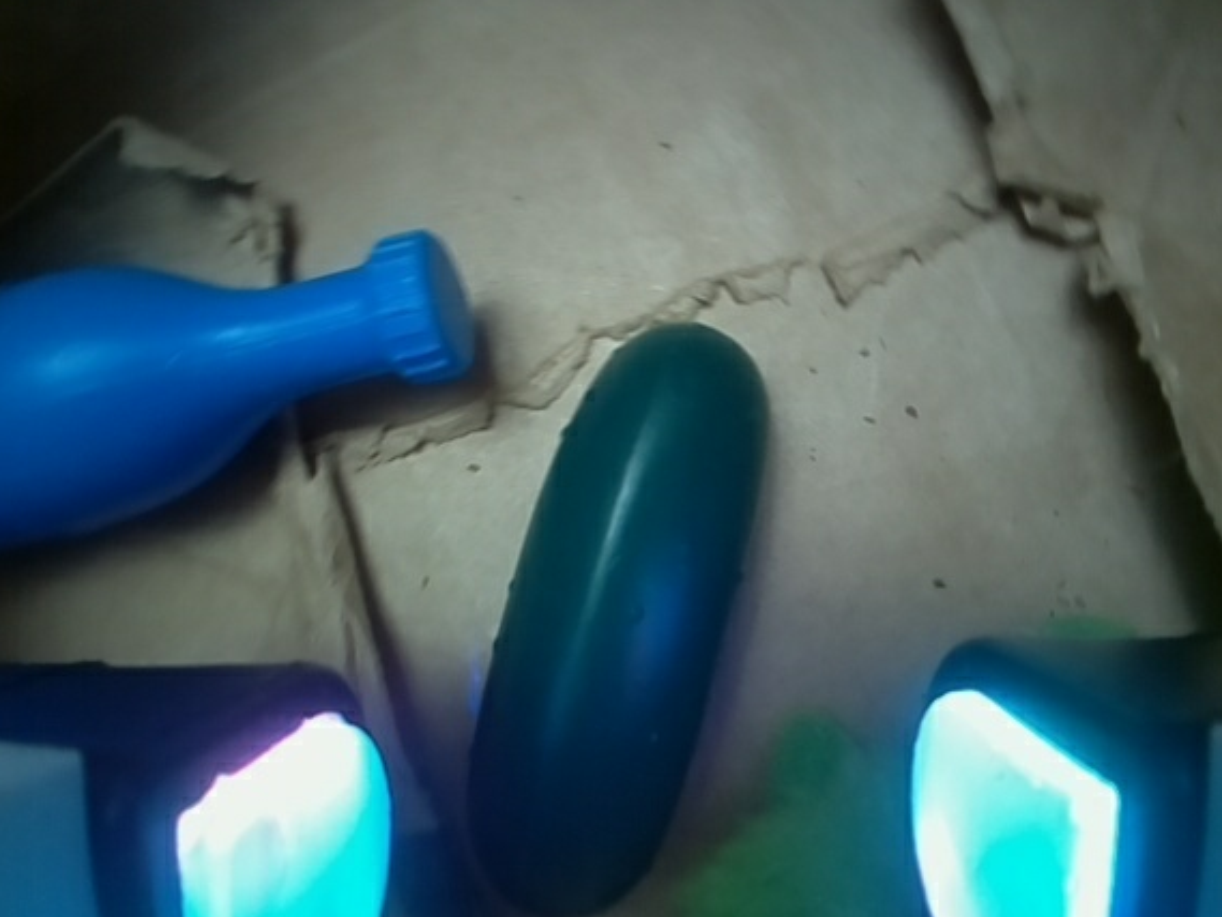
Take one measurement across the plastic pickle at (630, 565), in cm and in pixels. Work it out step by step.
Real size ≈ 7.3 cm
Edge pixels: (535, 912), (697, 324)
Size in pixels = √((697 - 535)² + (912 - 324)²) = 610 px
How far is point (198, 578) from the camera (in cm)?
10.2
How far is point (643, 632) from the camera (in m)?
0.07
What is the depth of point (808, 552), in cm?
9.2
